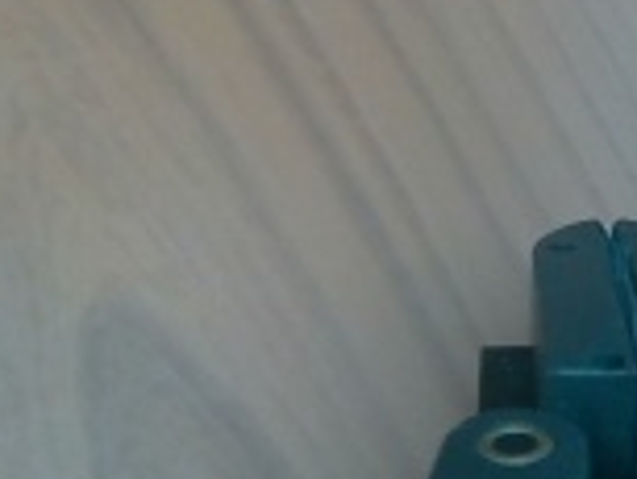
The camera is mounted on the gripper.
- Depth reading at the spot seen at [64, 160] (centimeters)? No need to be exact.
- Judging by eye, the spot seen at [64, 160] is 14 centimetres from the camera.
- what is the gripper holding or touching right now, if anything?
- it doesn't seem to be holding anything that can be seen in the photo.
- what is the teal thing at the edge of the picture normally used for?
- it looks like a robot gripper, which is used for grabbing and holding things.
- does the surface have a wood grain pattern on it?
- yes, it does
